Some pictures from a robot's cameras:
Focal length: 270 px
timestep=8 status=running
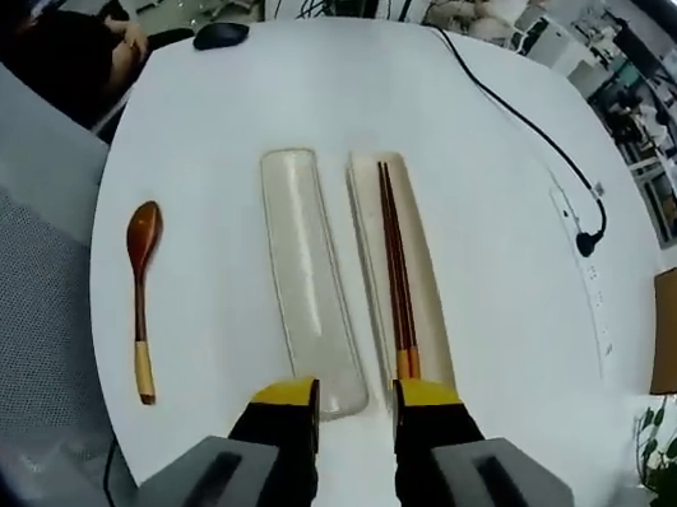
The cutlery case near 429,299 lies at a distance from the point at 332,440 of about 0.136 m.
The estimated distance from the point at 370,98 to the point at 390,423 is 0.348 m.
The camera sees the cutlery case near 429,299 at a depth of 0.201 m.
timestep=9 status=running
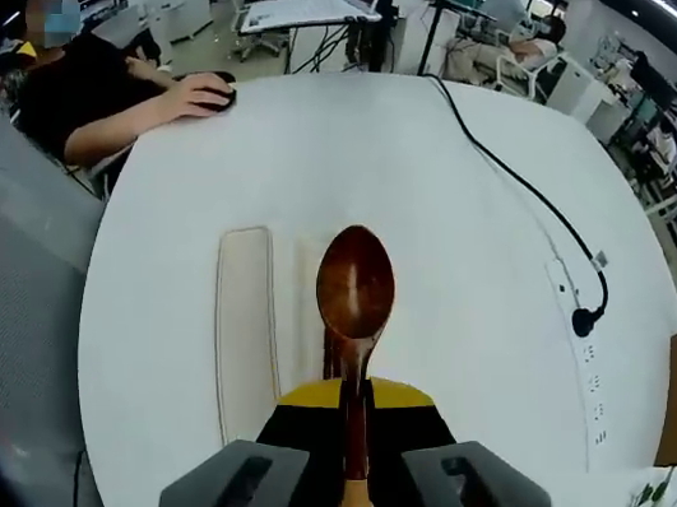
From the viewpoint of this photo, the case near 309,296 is 0.234 m away.
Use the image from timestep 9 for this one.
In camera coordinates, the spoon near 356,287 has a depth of 0.137 m.
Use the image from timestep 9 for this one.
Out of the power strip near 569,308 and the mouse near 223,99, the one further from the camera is the mouse.
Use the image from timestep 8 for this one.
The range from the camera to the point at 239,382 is 0.179 m.
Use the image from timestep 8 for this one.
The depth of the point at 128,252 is 0.197 m.
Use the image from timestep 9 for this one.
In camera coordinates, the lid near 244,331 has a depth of 0.215 m.
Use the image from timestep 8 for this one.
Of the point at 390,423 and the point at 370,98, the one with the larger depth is the point at 370,98.
